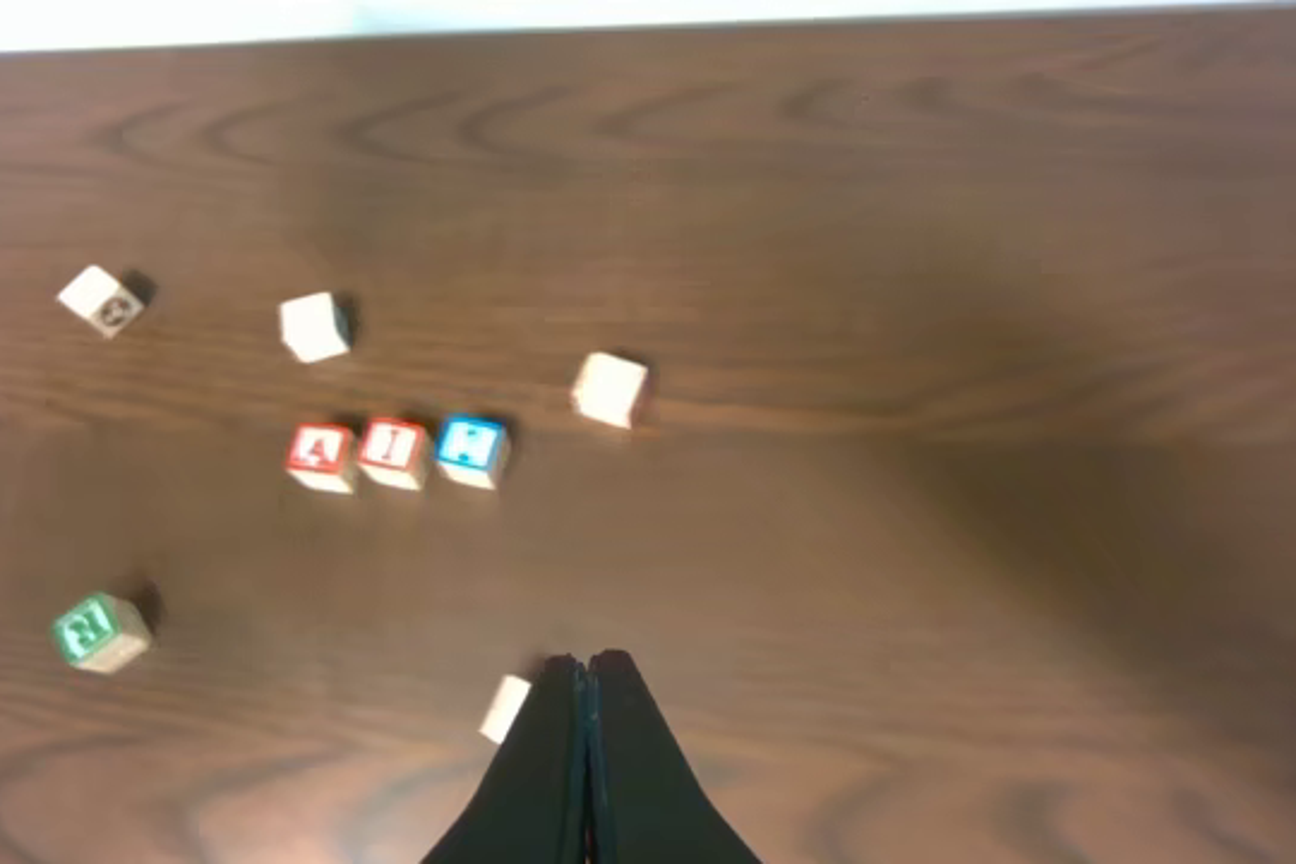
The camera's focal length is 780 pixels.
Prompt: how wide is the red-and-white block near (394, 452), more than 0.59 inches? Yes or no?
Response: yes

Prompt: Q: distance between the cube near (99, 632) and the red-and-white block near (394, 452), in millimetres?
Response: roughly 182 millimetres

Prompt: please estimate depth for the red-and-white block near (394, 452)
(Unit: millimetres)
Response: 440 millimetres, roughly.

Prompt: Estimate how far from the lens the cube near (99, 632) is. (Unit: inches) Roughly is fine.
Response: 16 inches.

